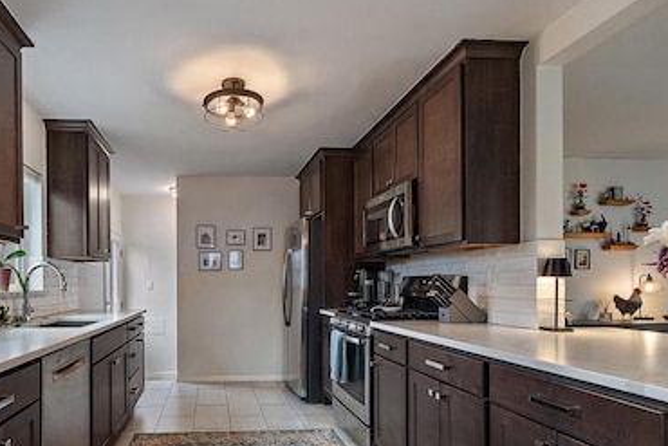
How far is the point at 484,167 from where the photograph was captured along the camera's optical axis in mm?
2797

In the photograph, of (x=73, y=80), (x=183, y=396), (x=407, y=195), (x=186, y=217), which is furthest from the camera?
(x=186, y=217)

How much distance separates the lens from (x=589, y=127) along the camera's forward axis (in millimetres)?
4661

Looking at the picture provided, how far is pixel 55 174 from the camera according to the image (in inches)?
129

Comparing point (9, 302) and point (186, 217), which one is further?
point (186, 217)

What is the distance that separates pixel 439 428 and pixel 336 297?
7.45ft

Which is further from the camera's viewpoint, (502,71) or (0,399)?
(502,71)

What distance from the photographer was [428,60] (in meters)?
2.95

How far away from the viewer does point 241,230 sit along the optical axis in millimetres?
5423

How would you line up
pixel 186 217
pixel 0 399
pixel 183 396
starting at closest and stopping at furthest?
pixel 0 399 → pixel 183 396 → pixel 186 217

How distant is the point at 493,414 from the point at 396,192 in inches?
74.2

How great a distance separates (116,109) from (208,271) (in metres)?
2.50

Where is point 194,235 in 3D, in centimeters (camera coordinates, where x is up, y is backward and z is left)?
(-16, -527, 168)

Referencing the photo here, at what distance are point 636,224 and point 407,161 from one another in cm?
346

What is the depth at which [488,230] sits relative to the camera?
108 inches

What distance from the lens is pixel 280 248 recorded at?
5522mm

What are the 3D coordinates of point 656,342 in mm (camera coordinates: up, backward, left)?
(-508, -2120, -1263)

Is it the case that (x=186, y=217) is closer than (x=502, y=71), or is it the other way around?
(x=502, y=71)

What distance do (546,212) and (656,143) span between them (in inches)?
131

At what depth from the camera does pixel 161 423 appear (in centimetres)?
341

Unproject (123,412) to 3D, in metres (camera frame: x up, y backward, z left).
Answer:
(-1.37, -2.95, 1.52)

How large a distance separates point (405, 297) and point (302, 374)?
159 centimetres

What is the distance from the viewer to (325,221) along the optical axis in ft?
14.6
